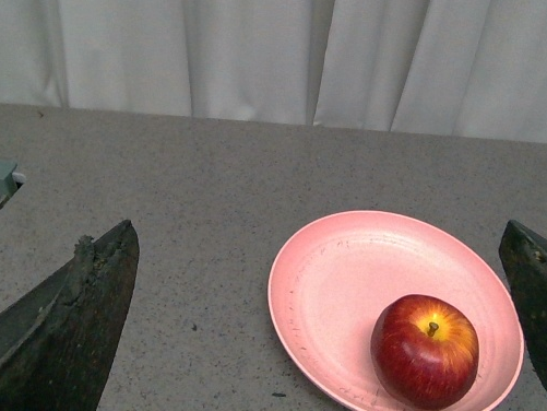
**Question:** Is nudging the apple to the left in the camera frame the way to close the gap between it and the gripper?
**Answer:** yes

**Question:** If someone looks at this photo as it is, which side, right or left, should they search for the apple?
**Answer:** right

